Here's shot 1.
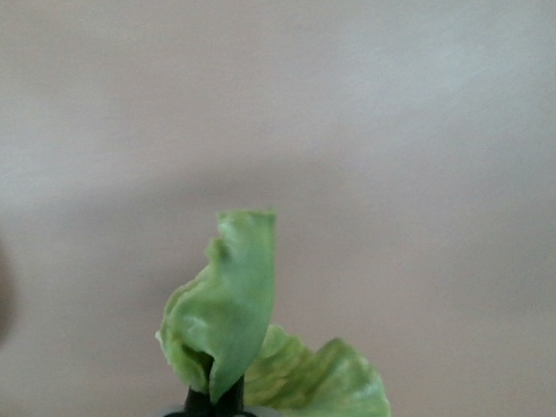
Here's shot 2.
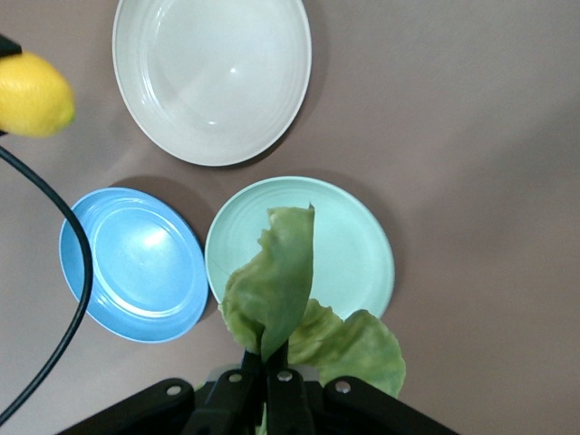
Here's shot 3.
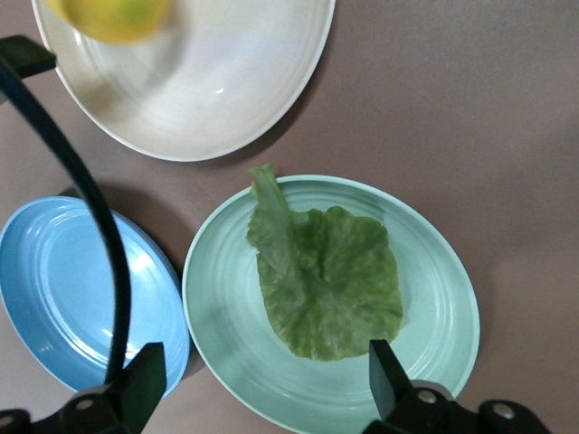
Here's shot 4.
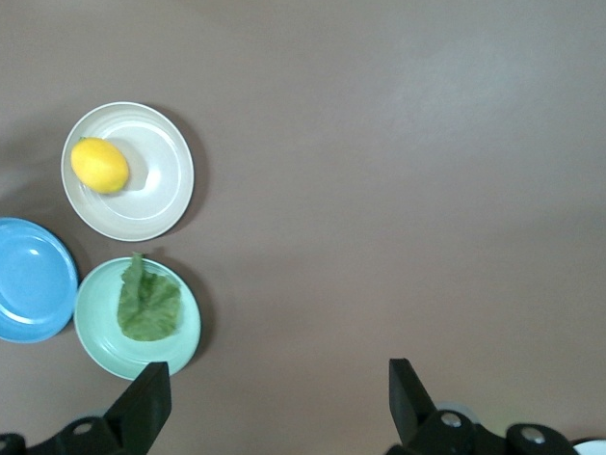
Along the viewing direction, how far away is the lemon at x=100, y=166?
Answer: Approximately 19.6 inches.
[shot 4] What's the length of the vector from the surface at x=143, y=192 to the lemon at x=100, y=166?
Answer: Roughly 2.8 inches in a straight line.
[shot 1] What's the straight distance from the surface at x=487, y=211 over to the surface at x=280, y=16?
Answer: About 9.1 inches.
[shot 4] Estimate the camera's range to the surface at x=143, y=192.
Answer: Around 21.7 inches.
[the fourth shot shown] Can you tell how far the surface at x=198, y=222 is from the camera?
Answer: 21.9 inches from the camera.
